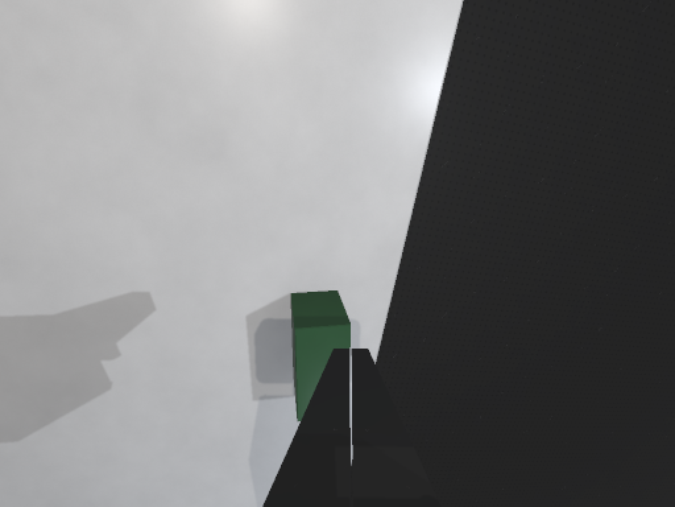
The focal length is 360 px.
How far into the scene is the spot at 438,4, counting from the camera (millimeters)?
251

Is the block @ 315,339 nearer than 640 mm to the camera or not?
yep

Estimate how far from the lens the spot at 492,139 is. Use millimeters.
1174

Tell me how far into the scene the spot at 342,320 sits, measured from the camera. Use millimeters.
263

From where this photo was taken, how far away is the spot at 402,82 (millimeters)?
264

